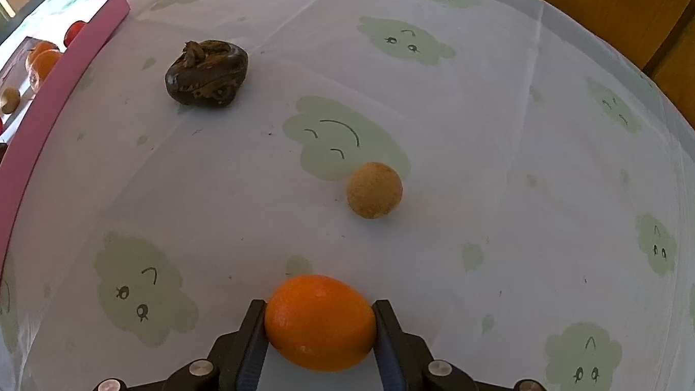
- object width the small tan round fruit located at 375,187: 24 millimeters
- the orange located at 319,320 / the small tan round fruit located at 375,187 distance: 57 millimeters
- sensor-to-small tan round fruit located at 375,187 distance: 123 millimeters
- the orange located at 319,320 depth (from camera): 99 millimeters
- the orange located at 319,320 measured width: 39 millimeters
